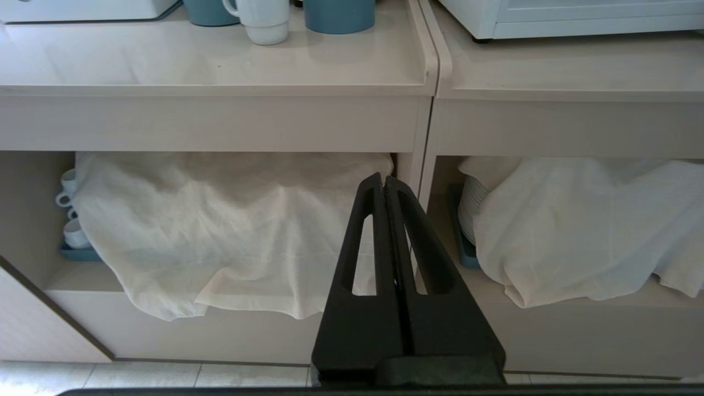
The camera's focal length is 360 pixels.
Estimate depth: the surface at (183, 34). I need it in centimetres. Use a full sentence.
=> The surface at (183, 34) is at a depth of 58.0 centimetres.
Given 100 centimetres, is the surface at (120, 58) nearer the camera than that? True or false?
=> True
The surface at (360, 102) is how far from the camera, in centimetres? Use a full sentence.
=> The surface at (360, 102) is at a depth of 45.0 centimetres.
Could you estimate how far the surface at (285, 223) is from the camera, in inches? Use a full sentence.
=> The camera sees the surface at (285, 223) at a depth of 28.9 inches.
